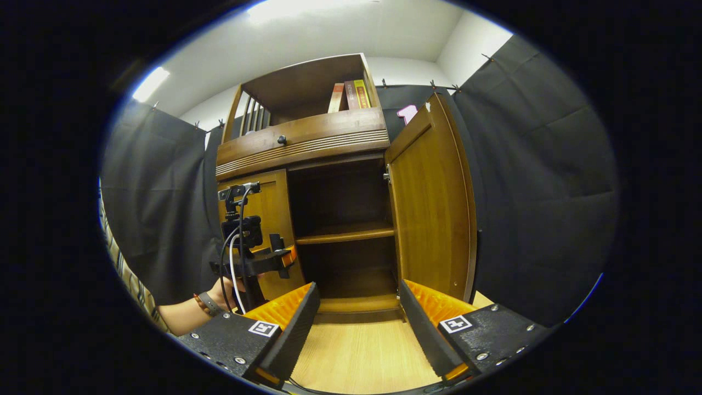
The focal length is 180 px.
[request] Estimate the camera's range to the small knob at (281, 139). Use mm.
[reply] 436
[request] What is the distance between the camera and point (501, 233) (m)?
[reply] 0.736
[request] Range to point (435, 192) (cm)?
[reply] 21.2
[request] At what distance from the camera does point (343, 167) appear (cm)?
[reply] 55.0
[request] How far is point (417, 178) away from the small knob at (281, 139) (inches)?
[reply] 15.0
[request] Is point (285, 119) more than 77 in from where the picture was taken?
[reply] No.
